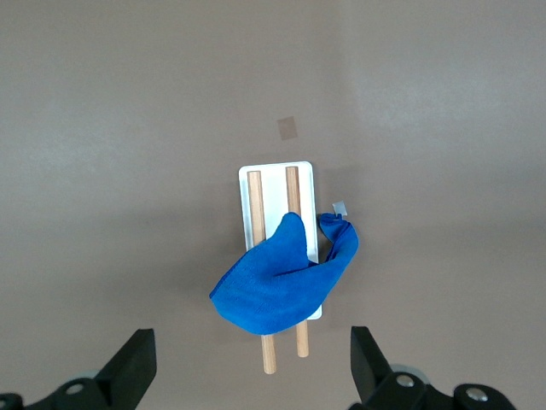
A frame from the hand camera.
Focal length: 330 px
Question: what is distance of the spot at pixel x=86, y=277 to the camera
[metres] Roughly is fine. Return JSON.
Answer: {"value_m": 0.51}

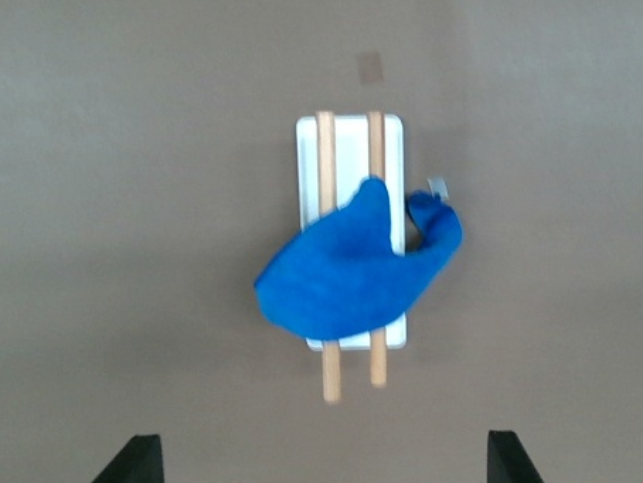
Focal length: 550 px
Question: what is distance of the spot at pixel x=275, y=227 to the camera
[metres] Roughly is fine. Return JSON.
Answer: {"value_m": 0.57}

